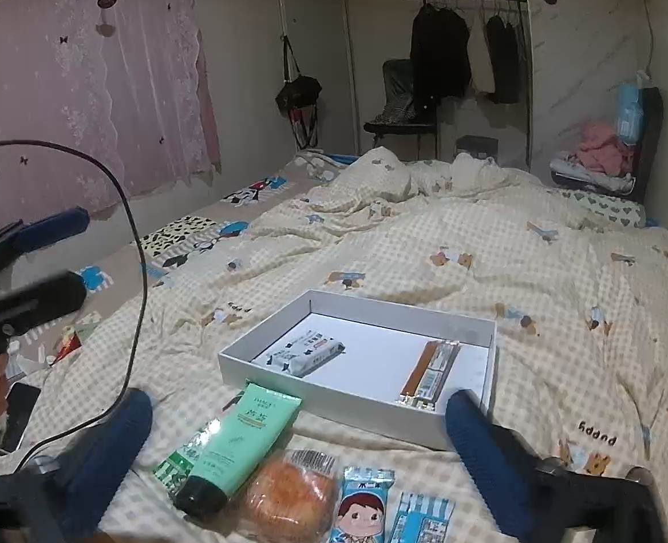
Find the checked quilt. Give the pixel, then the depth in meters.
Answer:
(495, 241), 0.607 meters

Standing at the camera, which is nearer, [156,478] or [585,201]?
[156,478]

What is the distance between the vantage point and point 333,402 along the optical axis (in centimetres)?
28.8

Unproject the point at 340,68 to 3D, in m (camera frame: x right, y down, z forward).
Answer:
(0.092, -1.651, 2.536)

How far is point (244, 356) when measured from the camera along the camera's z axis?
379mm

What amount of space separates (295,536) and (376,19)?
3.10 m

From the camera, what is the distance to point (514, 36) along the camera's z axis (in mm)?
1644

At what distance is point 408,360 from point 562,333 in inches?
8.65

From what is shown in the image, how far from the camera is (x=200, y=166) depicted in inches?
69.10

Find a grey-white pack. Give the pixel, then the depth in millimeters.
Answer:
(307, 352), 378 millimeters

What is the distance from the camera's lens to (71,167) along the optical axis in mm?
1155

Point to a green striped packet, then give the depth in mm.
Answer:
(181, 461), 244 mm

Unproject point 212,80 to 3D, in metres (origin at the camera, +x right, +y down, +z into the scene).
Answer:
(-0.639, -1.066, 1.659)

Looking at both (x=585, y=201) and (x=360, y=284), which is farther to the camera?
(x=585, y=201)

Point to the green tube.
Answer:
(238, 447)

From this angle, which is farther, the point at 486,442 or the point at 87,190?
the point at 87,190

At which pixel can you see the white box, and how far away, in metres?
[352,401], 0.280 metres

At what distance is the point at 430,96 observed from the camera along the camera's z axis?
2192mm

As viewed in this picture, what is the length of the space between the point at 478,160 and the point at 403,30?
1.91 meters

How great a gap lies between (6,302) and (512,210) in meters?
0.76

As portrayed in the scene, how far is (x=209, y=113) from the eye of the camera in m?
1.69

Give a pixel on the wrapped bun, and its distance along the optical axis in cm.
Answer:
(289, 498), 19.8 cm

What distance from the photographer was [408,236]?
0.65m
